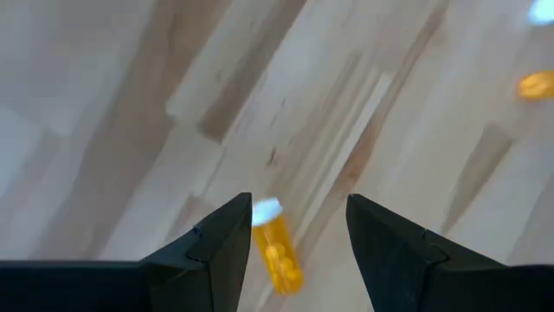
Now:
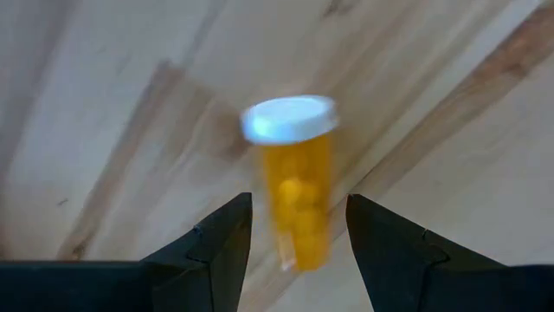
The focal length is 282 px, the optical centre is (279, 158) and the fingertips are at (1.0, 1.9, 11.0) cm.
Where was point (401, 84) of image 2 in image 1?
[307, 189]
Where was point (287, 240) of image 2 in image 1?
[275, 279]
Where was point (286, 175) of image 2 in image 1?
[268, 242]
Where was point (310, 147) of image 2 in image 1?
[276, 223]
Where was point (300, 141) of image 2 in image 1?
[271, 220]
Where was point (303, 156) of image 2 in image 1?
[275, 228]
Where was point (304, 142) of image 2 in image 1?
[273, 220]
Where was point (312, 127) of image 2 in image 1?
[275, 211]
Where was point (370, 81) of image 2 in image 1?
[293, 189]
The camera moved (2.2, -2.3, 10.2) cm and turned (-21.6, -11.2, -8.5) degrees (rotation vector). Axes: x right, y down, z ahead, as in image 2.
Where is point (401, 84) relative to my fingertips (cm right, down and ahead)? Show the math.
Match in image 1: (307, 189)
Lens distortion: small
Corrected for the turn = (307, 189) rotated by (21.6, 11.2, 8.5) degrees = (370, 88)
Parallax in x = 370 - 401 = -31 px
Pixels from centre = 370 - 279 = 91 px
Depth = (focal length * move right - pixels from centre * move ahead) / parallax = (282 * 2.2 - 91 * 10.2) / (-31) = (620.4 - 928.2) / (-31) = -307.8 / (-31) = 9.9 cm
Right of the camera = (x - centre x) * depth / focal length = (401 - 279) * 9.9 / 282 = 4.3 cm
Down from the camera = (y - centre y) * depth / focal length = (84 - 158) * 9.9 / 282 = -2.6 cm
Offset = (right, down, depth) - fingertips = (4.3, -2.6, 9.9) - (1.0, 1.9, 11.0) = (3.3, -4.5, -1.1) cm
Would the fingertips close on that exact spot? no
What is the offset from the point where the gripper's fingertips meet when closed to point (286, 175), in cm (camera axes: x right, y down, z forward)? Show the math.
Match in image 1: (268, 242)
Lens distortion: small
Corrected for the turn = (268, 242) rotated by (21.6, 11.2, 8.5) degrees = (319, 135)
Parallax in y = 135 - 175 = -40 px
Pixels from centre = 135 - 158 = -23 px
Depth = (focal length * move down - pixels from centre * move ahead) / parallax = (282 * (-2.3) - (-23) * 10.2) / (-40) = (-648.6 - (-234.6)) / (-40) = -414 / (-40) = 10.3 cm
Right of the camera = (x - centre x) * depth / focal length = (286 - 279) * 10.3 / 282 = 0.3 cm
Down from the camera = (y - centre y) * depth / focal length = (175 - 158) * 10.3 / 282 = 0.6 cm
Offset = (right, down, depth) - fingertips = (0.3, 0.6, 10.3) - (1.0, 1.9, 11.0) = (-0.7, -1.3, -0.7) cm
Would the fingertips close on that exact spot? maybe
